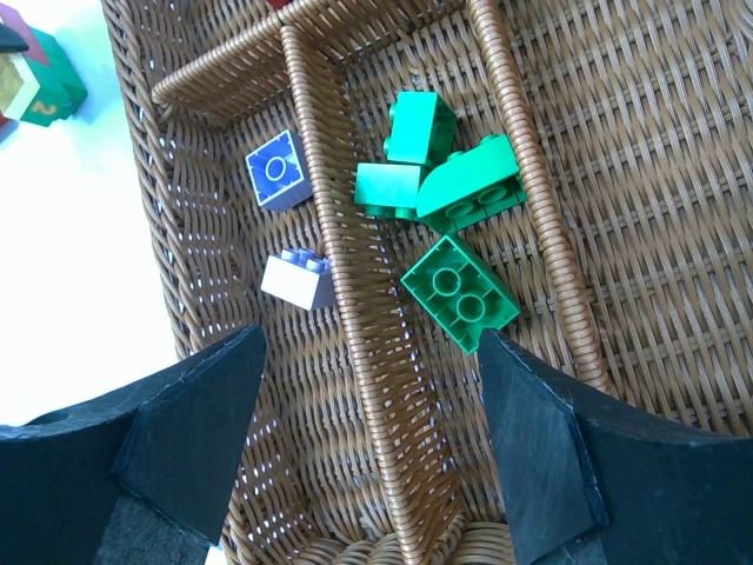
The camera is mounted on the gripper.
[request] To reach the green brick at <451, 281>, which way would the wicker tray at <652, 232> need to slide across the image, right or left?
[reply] left
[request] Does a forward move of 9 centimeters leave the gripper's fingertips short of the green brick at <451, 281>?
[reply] nope
